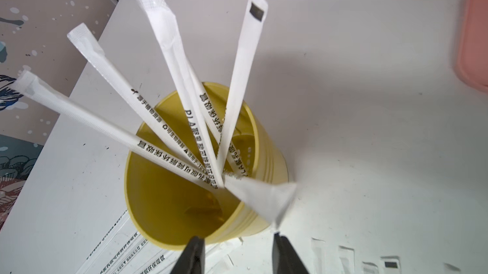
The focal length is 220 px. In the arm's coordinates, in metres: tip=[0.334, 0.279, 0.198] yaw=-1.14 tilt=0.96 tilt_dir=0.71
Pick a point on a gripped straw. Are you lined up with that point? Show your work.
Gripped straw: pixel (80, 37)
Going straight down, the gripper lands at: (297, 238)
Offset right in the picture ~ -0.109 m
Offset up in the picture ~ 0.123 m
Picture right, in the arm's axes = (cos(yaw), sin(yaw)) = (cos(-1.14), sin(-1.14)) = (0.418, -0.909)
Picture up, in the arm's axes = (-sin(yaw), cos(yaw)) = (0.909, 0.418)
Move = offset right * picture right + offset up * picture up = -0.109 * (0.418, -0.909) + 0.123 * (0.909, 0.418) = (0.066, 0.150) m
Target = tip + move = (0.334, 0.279) + (0.066, 0.150) = (0.400, 0.429) m
Length of the move = sqrt(0.066**2 + 0.150**2) = 0.164 m
Lined up (within 0.02 m)? 0.164 >= 0.02, so no
